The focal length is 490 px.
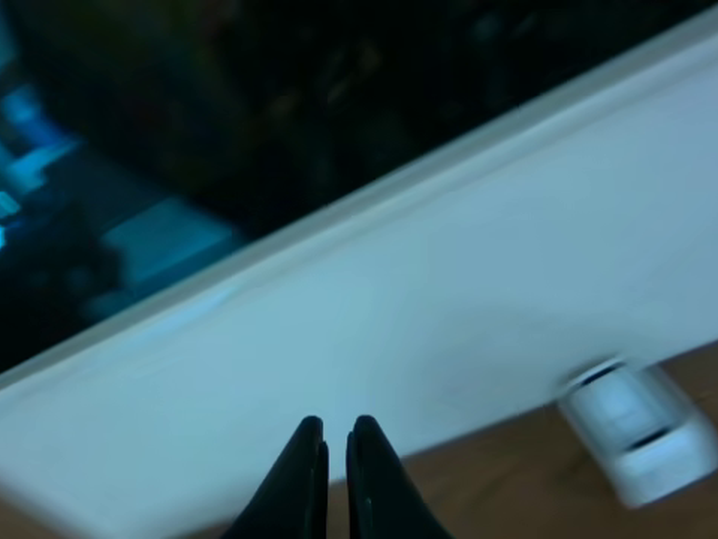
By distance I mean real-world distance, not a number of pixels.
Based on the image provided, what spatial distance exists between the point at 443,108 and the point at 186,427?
503 mm

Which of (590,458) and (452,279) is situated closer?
(452,279)

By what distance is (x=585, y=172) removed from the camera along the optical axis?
18.84 inches

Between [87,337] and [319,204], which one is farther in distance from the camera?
[87,337]

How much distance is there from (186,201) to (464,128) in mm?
295

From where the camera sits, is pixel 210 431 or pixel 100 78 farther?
pixel 210 431

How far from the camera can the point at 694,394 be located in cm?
58.4

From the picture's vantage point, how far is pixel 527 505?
57.4 cm

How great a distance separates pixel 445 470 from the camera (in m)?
0.650

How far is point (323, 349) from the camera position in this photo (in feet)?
1.877

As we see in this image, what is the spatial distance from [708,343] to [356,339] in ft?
1.433

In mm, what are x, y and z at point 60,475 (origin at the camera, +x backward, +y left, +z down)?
(-665, 428, 295)

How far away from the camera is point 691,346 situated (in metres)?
0.620

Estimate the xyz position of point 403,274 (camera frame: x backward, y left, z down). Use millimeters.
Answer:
(-525, -46, 6)

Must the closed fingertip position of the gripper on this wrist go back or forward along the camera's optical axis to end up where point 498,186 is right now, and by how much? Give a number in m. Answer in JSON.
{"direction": "forward", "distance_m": 0.384}

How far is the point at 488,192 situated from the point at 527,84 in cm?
10.7

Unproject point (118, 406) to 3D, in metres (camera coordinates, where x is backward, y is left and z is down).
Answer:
(-0.601, 0.307, 0.175)

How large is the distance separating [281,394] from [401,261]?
0.776ft

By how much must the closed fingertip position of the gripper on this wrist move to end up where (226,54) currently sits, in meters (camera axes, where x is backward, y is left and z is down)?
(-0.339, 0.114, -0.229)

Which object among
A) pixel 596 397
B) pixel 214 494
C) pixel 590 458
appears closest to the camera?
pixel 596 397

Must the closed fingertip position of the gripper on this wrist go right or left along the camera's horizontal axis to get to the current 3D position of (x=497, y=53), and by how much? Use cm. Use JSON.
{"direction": "right", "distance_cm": 13.4}

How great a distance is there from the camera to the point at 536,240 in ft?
1.686

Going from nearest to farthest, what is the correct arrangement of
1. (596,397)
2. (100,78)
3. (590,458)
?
1. (100,78)
2. (596,397)
3. (590,458)

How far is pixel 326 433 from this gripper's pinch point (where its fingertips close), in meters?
0.588

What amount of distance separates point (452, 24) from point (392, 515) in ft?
1.523

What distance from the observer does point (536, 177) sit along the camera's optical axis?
1.566 ft

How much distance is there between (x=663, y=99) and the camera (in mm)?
448
